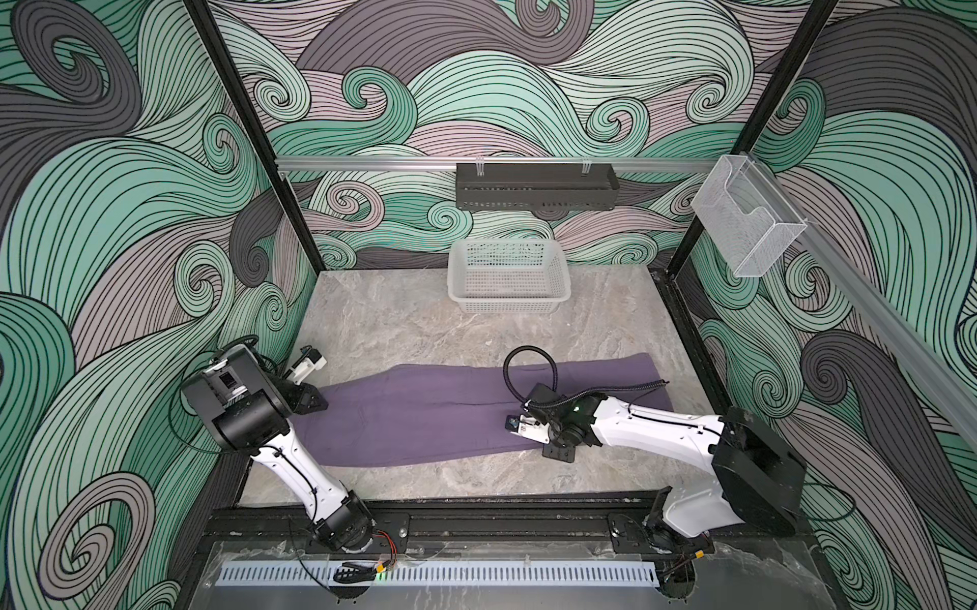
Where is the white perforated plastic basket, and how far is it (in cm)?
(483, 275), 121.9 cm
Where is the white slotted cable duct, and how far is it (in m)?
(589, 578), 0.704 m
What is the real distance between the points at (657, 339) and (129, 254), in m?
1.19
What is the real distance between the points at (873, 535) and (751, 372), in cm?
36.6
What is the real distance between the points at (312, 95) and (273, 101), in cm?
9.8
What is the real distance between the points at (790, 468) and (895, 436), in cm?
34.1
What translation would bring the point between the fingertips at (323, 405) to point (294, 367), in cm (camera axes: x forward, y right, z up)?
-7.3, -3.5, 10.9
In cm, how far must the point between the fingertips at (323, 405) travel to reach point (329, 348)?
18.1
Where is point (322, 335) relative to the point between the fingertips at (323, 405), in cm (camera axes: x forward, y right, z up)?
15.9, -7.2, 16.1
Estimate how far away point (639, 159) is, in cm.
97.6
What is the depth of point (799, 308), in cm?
79.2
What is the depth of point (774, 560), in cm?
71.3
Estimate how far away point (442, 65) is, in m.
0.82
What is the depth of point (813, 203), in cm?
75.5
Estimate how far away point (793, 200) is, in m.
0.79
